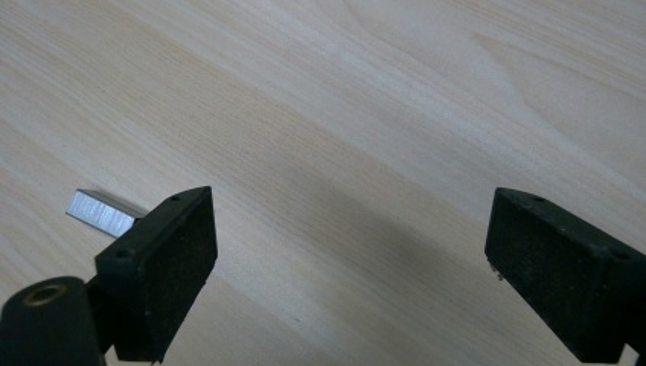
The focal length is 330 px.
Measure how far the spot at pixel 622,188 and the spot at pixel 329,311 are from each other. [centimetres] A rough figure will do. About 12cm.
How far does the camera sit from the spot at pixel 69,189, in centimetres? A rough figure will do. About 16cm.
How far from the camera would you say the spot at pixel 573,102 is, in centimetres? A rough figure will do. About 13cm.
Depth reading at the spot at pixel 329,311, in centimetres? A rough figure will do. About 14cm.
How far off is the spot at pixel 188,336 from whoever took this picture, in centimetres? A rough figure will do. About 15cm.
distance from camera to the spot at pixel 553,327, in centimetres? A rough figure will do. About 7cm.
